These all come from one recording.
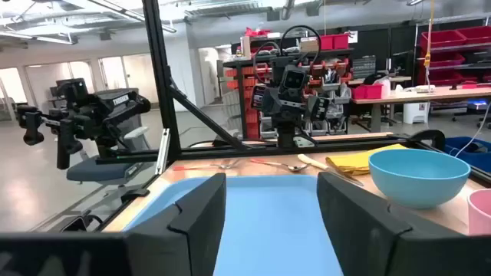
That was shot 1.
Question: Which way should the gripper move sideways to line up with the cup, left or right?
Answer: right

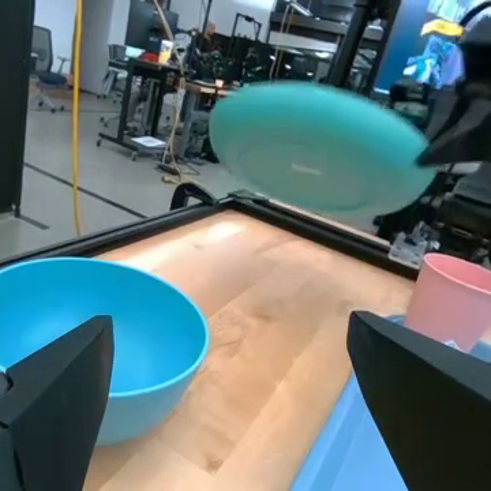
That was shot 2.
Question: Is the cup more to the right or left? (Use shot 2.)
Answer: right

